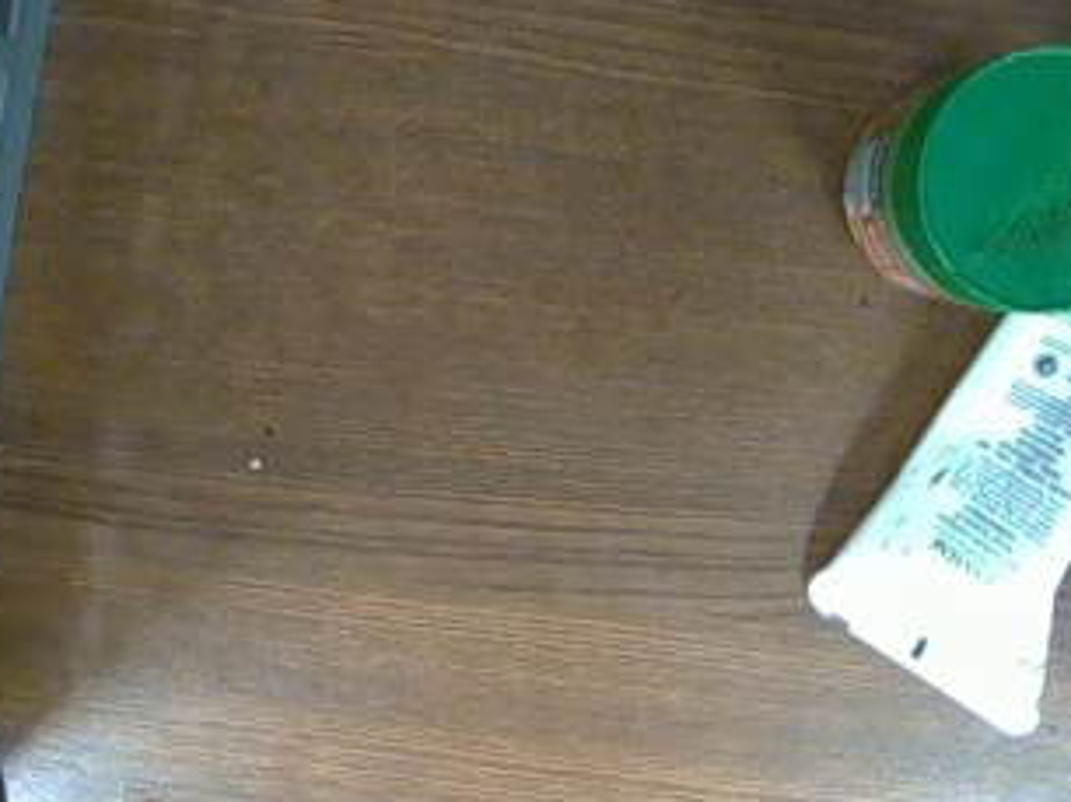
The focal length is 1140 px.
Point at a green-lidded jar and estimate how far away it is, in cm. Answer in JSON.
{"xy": [1020, 169], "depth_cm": 27.6}
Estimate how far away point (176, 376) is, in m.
0.370
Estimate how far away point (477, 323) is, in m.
0.367
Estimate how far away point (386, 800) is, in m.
0.385
